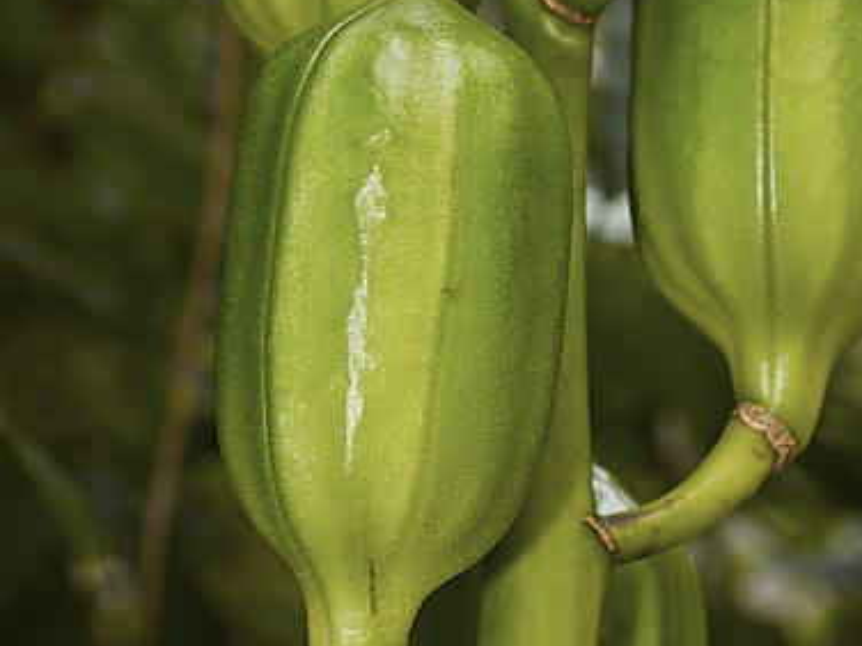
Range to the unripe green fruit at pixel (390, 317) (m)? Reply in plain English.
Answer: Around 0.234 metres.
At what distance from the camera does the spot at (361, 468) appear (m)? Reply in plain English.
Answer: Close to 0.233 metres.
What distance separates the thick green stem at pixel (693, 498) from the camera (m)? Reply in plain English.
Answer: Depth: 0.257 metres.
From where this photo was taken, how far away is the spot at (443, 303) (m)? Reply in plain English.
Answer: Somewhere near 0.235 metres.
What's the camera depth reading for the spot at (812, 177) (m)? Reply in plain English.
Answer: Approximately 0.264 metres.
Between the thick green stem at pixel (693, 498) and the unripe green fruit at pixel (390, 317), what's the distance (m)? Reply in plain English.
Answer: Best guess: 0.040 metres.
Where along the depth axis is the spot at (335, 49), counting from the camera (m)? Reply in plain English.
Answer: Somewhere near 0.242 metres.
